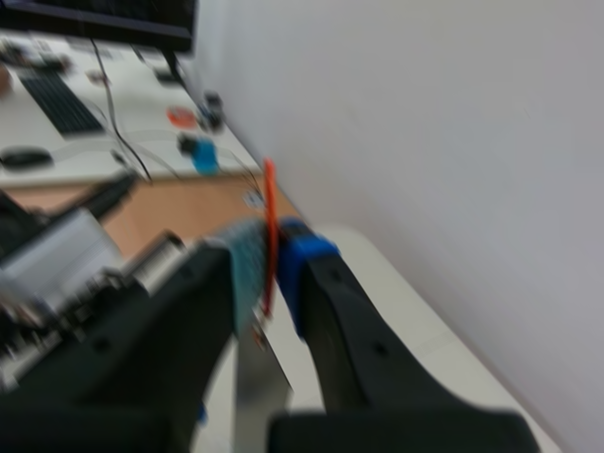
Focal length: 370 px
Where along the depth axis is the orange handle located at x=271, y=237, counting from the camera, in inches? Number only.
4.8
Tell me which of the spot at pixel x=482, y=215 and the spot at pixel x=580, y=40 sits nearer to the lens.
spot at pixel x=580, y=40
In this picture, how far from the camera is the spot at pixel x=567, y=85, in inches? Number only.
20.0
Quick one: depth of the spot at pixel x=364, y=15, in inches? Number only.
30.3
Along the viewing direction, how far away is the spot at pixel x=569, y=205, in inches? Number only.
20.7
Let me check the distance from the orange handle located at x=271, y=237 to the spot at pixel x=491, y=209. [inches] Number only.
23.3
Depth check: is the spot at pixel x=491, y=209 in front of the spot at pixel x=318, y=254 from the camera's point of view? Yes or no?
No
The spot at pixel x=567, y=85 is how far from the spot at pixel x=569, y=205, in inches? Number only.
6.6
